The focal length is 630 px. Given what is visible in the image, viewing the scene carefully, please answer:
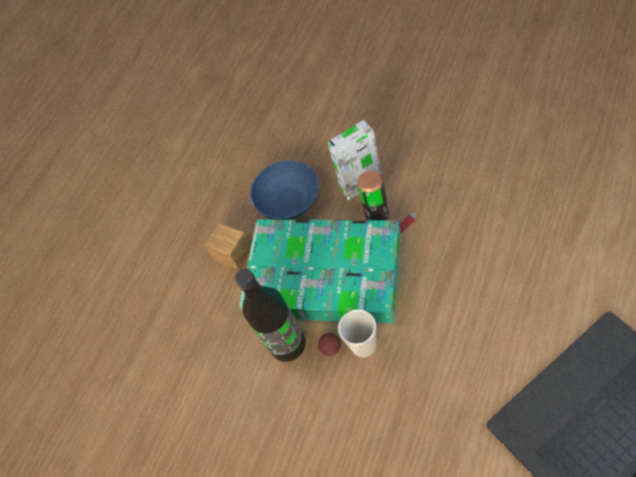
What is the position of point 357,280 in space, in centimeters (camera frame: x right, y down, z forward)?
(7.8, 8.4, 125.9)

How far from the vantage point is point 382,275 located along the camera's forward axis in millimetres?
1254

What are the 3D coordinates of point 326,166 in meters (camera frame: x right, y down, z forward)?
(0.020, -0.169, 1.489)

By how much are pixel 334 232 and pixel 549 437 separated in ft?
1.852

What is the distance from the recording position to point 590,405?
109.5cm

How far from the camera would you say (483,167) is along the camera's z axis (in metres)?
1.403

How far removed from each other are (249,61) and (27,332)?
87.9 cm

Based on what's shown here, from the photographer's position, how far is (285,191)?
4.822 ft

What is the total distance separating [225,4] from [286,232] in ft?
2.846

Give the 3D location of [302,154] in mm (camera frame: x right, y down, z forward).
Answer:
(-37, -201, 1521)

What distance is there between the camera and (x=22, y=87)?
72.58 inches

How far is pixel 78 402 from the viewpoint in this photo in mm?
1305

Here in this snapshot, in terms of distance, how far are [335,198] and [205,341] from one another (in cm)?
42.6

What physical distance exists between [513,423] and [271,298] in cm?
47.8

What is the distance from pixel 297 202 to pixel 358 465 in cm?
59.3

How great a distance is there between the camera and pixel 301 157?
1517mm

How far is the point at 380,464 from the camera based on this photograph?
1.128 m

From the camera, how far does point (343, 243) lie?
1308 mm
